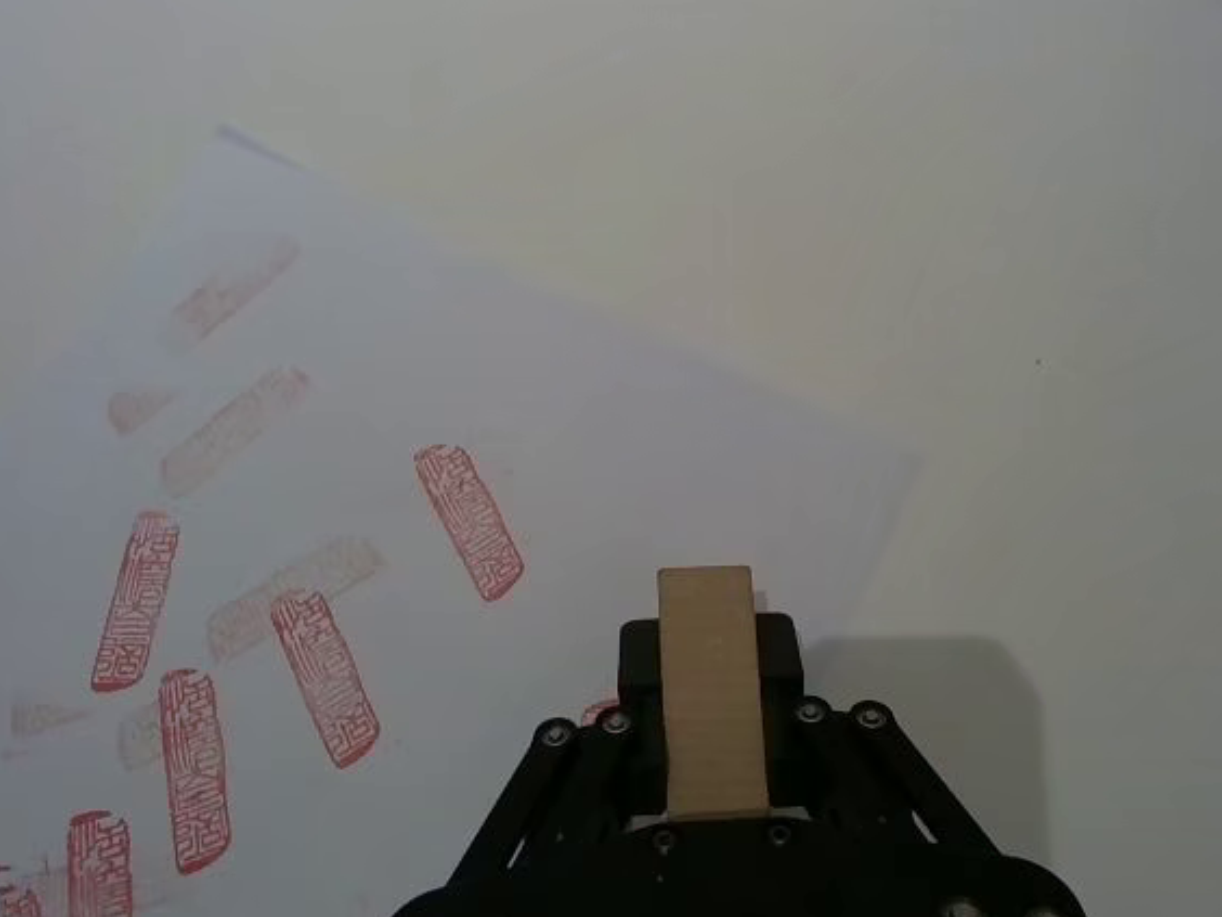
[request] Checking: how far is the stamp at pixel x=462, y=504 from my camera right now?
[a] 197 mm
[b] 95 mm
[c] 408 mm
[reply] [a] 197 mm
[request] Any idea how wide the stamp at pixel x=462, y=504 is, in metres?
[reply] 0.012 m.
